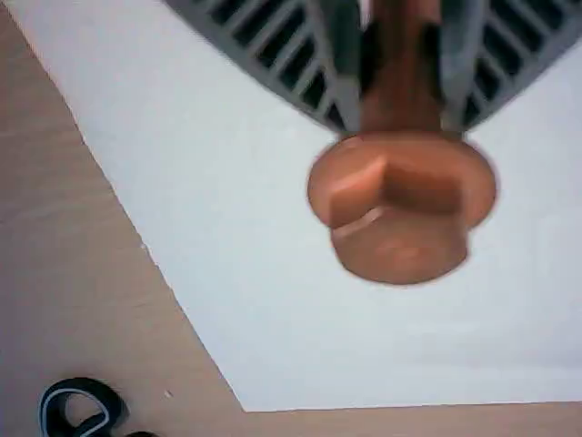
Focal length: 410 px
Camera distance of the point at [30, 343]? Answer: 8.7 in or so.
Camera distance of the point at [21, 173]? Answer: 8.2 in or so.
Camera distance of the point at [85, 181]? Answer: 8.2 in or so.
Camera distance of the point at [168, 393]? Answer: 9.2 in or so.
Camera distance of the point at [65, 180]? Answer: 8.2 in or so.
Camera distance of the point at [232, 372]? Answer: 9.4 in or so.
